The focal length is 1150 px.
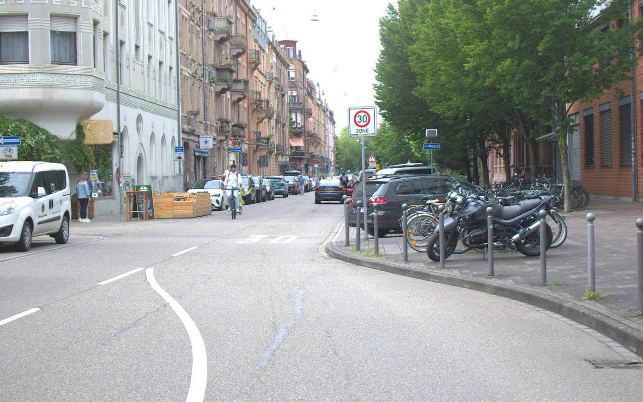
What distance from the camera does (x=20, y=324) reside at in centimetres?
1200

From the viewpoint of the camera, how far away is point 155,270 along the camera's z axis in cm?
1903

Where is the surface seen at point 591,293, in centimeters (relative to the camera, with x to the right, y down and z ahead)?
(325, 114, 1368)

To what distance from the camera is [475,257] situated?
18941mm

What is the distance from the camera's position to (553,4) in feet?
105

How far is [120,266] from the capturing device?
19.9 m

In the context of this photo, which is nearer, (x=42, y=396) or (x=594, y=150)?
(x=42, y=396)

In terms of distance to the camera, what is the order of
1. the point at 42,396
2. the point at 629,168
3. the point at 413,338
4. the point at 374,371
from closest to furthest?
the point at 42,396
the point at 374,371
the point at 413,338
the point at 629,168

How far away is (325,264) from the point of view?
20.0 m

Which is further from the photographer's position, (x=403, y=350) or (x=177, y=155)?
(x=177, y=155)

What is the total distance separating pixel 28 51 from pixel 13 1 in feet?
5.80

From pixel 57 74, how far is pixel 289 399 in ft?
111

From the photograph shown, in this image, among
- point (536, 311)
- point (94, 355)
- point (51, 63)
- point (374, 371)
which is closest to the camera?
point (374, 371)

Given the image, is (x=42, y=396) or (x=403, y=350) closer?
(x=42, y=396)

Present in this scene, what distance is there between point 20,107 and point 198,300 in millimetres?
27608

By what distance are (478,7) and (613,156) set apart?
14.9m

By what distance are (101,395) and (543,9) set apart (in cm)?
2601

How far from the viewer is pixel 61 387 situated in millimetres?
8527

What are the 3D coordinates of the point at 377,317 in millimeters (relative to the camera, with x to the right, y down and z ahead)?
(647, 1316, 12635)

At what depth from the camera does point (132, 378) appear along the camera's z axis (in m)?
8.83

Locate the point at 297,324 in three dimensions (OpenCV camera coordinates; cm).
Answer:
(-22, 133, 1201)

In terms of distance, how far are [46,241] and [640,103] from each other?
76.3 ft

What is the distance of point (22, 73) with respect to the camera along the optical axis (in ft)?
131
